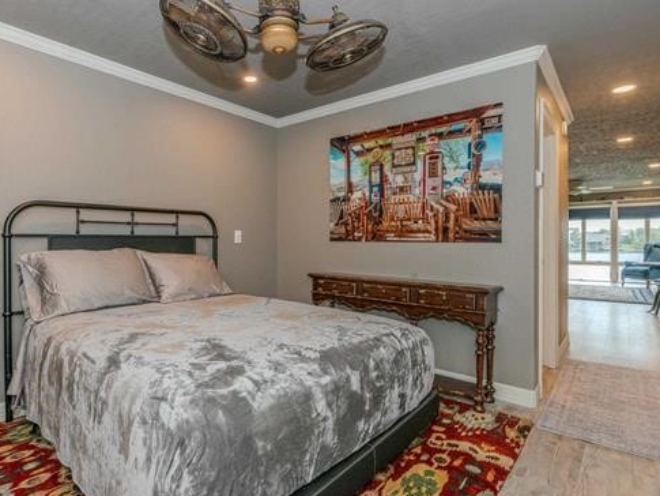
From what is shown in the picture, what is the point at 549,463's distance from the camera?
2.26 m

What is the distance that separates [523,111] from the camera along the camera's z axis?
3050mm

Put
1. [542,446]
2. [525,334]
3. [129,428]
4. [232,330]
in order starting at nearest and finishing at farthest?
1. [129,428]
2. [232,330]
3. [542,446]
4. [525,334]

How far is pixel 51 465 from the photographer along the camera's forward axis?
6.27 ft

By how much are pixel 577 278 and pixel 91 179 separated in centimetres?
1263

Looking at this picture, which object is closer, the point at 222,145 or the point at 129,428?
the point at 129,428

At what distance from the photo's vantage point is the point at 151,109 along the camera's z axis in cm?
323

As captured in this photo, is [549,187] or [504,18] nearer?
[504,18]

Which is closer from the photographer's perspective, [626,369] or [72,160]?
[72,160]

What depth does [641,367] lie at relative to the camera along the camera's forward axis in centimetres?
406

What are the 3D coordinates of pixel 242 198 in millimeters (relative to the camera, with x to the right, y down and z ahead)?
(-940, -528, 4132)

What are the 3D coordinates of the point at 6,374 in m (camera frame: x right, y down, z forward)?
(-2.12, 0.82, 2.38)

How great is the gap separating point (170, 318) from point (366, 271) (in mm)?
2117

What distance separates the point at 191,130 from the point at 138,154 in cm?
61

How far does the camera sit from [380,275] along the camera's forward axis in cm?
379

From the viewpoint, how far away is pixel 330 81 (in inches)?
136

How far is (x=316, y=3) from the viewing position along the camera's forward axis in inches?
90.7

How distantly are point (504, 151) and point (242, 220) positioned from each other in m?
2.48

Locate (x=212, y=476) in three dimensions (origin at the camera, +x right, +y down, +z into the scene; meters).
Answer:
(-0.35, 0.68, 1.15)

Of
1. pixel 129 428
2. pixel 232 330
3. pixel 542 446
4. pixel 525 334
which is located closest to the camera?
pixel 129 428

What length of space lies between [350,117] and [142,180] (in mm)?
2067

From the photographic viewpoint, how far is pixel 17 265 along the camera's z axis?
2.40m

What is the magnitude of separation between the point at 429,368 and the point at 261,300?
49.5 inches
